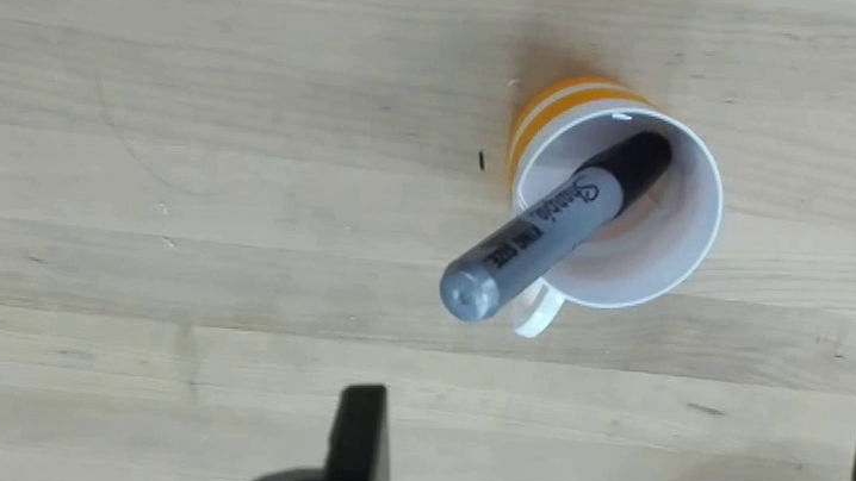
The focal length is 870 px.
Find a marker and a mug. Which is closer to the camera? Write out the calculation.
Marker: pixel (523, 249), depth ~ 27.4 cm
Mug: pixel (640, 255), depth ~ 33.5 cm
Compare the depths: 27.4 < 33.5
Closer to the camera: marker
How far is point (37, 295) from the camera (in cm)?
40.0
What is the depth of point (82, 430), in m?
0.430
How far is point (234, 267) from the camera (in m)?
0.396
